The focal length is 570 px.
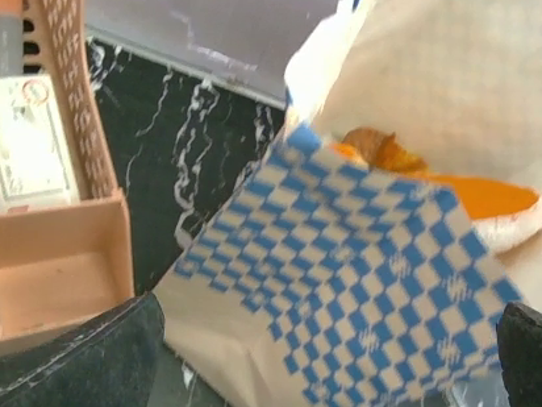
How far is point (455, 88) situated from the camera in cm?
45.1

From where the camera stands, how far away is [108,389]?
119mm

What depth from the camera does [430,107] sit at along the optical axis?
47.9cm

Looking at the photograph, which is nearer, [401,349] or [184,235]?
[401,349]

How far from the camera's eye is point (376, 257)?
0.914ft

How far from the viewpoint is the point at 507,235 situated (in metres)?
0.394

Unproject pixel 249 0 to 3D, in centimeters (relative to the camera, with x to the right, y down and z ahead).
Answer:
(-1.7, -18.0, 52.3)

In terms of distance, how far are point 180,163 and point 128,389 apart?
39.8 cm

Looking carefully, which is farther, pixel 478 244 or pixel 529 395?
pixel 478 244

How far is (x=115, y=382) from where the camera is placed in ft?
0.399

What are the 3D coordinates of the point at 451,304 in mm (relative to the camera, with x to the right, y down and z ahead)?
(83, 46, 251)

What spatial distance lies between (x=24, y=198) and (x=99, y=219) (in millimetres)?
56

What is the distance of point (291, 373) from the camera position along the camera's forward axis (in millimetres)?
353

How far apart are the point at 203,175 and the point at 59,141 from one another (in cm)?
13.1

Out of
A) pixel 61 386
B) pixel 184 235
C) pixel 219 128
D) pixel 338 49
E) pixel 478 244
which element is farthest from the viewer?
pixel 219 128

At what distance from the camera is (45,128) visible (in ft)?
1.391

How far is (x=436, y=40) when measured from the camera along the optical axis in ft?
1.460

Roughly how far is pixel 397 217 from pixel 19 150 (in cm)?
28.4

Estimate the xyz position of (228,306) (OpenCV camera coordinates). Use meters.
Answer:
(-0.027, 0.067, 0.372)

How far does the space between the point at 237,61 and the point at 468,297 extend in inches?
15.88

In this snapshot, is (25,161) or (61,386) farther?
(25,161)

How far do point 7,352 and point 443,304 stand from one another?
0.295 m

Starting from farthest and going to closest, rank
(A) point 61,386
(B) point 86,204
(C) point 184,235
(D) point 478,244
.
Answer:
1. (C) point 184,235
2. (B) point 86,204
3. (D) point 478,244
4. (A) point 61,386
